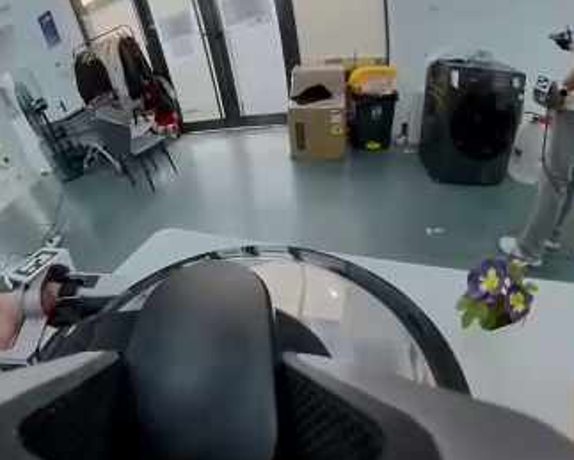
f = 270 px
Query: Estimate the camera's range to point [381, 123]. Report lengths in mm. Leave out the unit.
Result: 2295
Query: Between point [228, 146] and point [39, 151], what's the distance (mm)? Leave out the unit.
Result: 2921
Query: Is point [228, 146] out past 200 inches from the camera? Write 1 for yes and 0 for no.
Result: 0
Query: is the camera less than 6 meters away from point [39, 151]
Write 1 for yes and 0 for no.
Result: 1
